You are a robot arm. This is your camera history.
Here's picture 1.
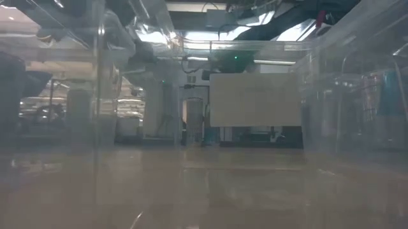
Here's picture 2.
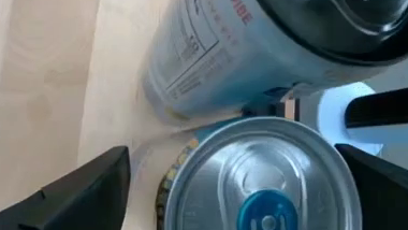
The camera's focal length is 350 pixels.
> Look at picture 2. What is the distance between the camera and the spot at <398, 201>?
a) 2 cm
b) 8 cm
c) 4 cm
b
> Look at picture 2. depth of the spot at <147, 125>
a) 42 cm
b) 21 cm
b
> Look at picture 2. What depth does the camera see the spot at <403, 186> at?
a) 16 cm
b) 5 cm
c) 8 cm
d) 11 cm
c
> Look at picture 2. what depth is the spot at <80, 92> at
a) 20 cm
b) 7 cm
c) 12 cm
a
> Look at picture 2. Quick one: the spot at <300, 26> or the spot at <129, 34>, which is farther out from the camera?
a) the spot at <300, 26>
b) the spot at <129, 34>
b
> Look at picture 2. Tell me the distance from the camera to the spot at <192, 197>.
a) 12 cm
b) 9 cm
b
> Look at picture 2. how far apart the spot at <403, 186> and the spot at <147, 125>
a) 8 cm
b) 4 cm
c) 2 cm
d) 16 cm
d
